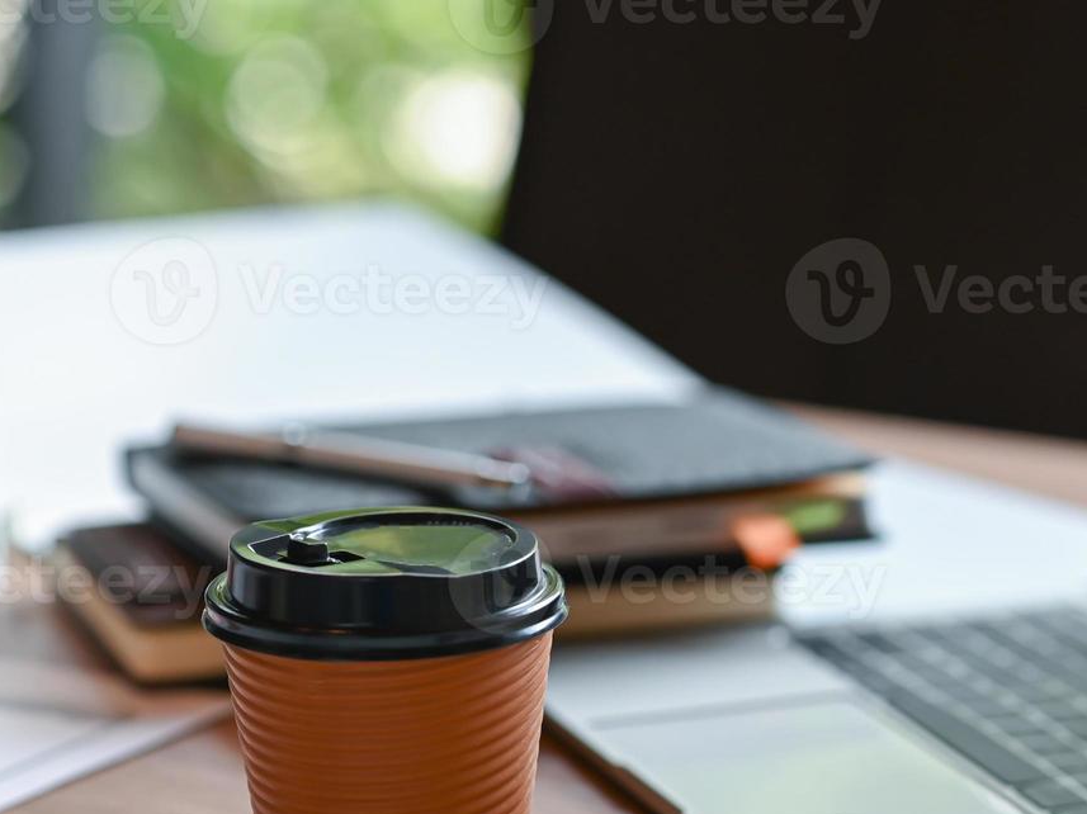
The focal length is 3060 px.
the black plastic cup lid length (inches): 3.2
closer: the pen on notebook seen at (353,454) or the black plastic cup lid: black plastic cup lid
est. length of the black notebook seen at (601,473) (inches): 9.5
range to the paper coffee cup seen at (391,737) (inches): 28.2
Distance (the black notebook seen at (601,473), the paper coffee cup seen at (391,737)) (inches): 12.1
